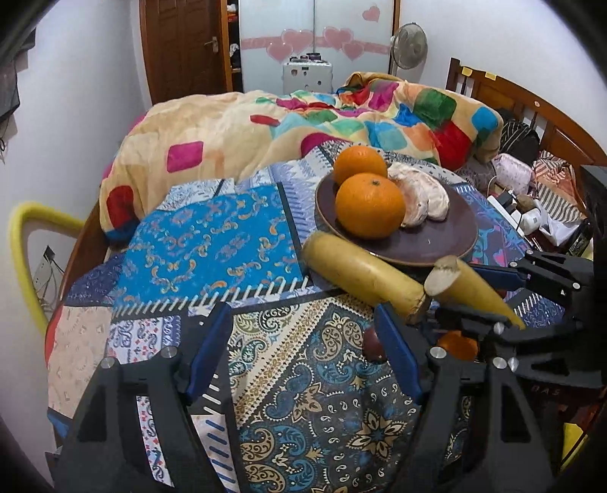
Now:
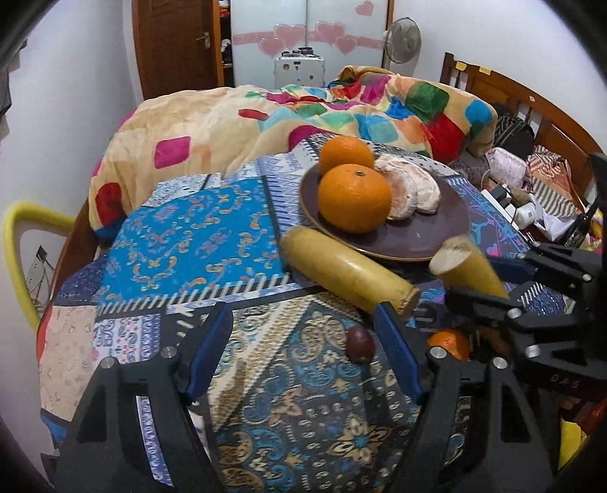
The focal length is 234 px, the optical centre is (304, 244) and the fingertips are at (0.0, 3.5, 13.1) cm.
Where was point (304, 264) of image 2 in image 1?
[324, 267]
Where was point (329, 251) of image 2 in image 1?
[348, 256]
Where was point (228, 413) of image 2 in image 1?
[251, 411]
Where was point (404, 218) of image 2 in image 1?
[416, 225]
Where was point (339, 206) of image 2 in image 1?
[355, 214]
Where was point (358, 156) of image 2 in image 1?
[371, 165]
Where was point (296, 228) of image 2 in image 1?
[316, 234]
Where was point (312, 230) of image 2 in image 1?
[330, 235]
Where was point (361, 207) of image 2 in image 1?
[376, 215]
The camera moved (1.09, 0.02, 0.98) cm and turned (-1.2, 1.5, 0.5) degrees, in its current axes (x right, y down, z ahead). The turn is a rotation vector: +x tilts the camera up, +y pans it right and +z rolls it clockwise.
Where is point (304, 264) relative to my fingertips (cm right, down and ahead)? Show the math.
In image 1: (324, 267)
Lens distortion: small
Without the rotation = (324, 267) rotated by (1.2, -1.5, -0.5) degrees = (318, 262)
Shift in x = 318 - 304 = 14 px
Pixels from centre = 318 - 304 = 14 px
Depth = (focal length × move right - pixels from centre × move ahead) / shift = (234 × 1.09 - 14 × 0.98) / 14 = (255.06 - 13.72) / 14 = 241.34 / 14 = 17.2 cm
Right of the camera = (x - centre x) × depth / focal length = (304 - 304) × 17.2 / 234 = 0.0 cm
Down from the camera = (y - centre y) × depth / focal length = (264 - 244) × 17.2 / 234 = 1.5 cm
Offset = (right, down, depth) - fingertips = (0.0, 1.5, 17.2) - (0.0, 3.5, 13.1) = (0.0, -2.0, 4.1) cm
Is that point where the fingertips would close? no
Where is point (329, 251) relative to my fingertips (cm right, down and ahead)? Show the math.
In image 1: (348, 256)
Lens distortion: small
Without the rotation = (348, 256) rotated by (1.2, -1.5, -0.5) degrees = (342, 251)
Shift in x = 342 - 329 = 13 px
Pixels from centre = 342 - 304 = 38 px
Depth = (focal length × move right - pixels from centre × move ahead) / shift = (234 × 1.09 - 38 × 0.98) / 13 = (255.06 - 37.24) / 13 = 217.82 / 13 = 16.8 cm
Right of the camera = (x - centre x) × depth / focal length = (329 - 304) × 16.8 / 234 = 1.8 cm
Down from the camera = (y - centre y) × depth / focal length = (251 - 244) × 16.8 / 234 = 0.5 cm
Offset = (right, down, depth) - fingertips = (1.8, 0.5, 16.8) - (0.0, 3.5, 13.1) = (1.8, -3.0, 3.7) cm
Is that point where the fingertips would close? no
